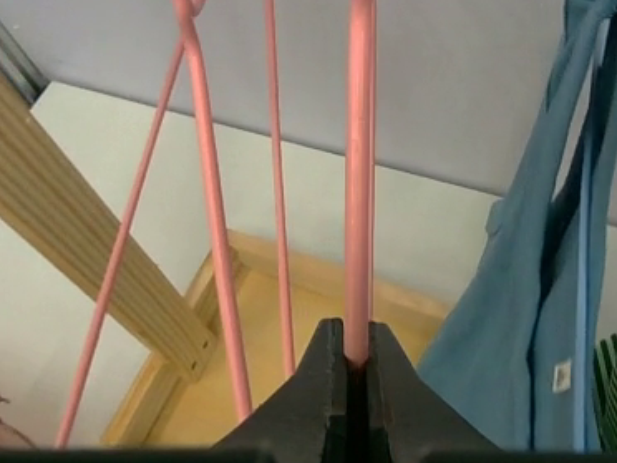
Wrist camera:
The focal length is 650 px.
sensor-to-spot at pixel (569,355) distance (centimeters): 23.2
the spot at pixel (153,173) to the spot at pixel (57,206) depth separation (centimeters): 37.2
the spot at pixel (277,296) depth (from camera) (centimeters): 64.2
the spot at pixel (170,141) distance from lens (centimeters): 76.8
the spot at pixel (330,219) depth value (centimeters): 68.1
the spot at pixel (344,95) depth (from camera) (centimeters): 62.9
